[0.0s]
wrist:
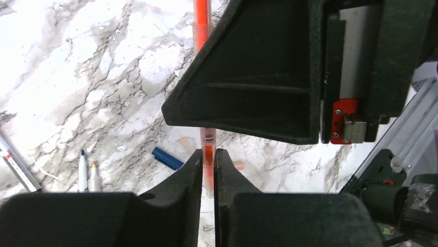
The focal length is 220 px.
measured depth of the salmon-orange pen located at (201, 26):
11.7 cm
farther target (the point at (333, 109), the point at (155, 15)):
The point at (155, 15)
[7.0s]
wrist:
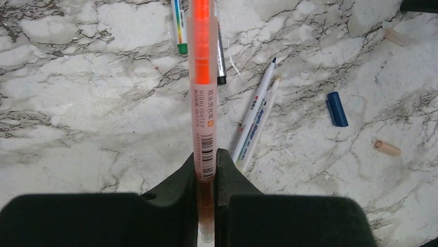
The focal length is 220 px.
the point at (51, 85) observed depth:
19.0 cm
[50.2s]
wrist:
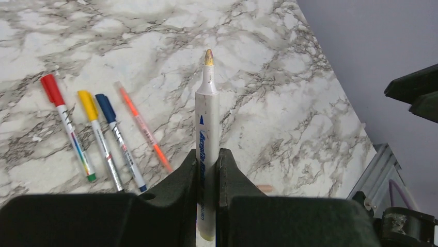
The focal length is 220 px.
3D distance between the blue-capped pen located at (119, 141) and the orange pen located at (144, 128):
3.7 cm
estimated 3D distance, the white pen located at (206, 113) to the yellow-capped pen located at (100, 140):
22.7 cm
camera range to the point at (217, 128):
11.6 cm
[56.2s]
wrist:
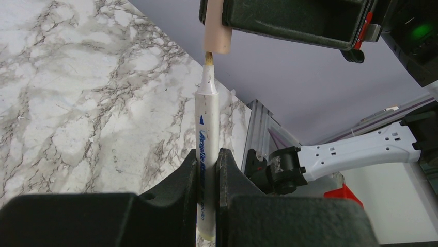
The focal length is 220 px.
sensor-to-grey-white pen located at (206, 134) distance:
11.1 cm
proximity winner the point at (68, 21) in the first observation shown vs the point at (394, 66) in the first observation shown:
The point at (394, 66) in the first observation shown
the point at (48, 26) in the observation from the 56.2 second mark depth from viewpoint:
39.0 cm
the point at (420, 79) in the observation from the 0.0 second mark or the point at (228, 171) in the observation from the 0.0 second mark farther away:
The point at (420, 79) in the observation from the 0.0 second mark
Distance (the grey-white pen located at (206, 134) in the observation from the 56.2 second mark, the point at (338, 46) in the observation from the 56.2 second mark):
8.8 cm
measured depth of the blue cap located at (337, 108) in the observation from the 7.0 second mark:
24.9 cm
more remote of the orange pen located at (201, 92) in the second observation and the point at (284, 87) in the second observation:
The point at (284, 87) in the second observation
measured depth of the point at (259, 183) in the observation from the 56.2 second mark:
51.7 cm
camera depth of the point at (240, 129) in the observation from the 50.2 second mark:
40.9 cm
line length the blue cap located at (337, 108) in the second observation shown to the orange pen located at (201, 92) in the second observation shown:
21.8 cm
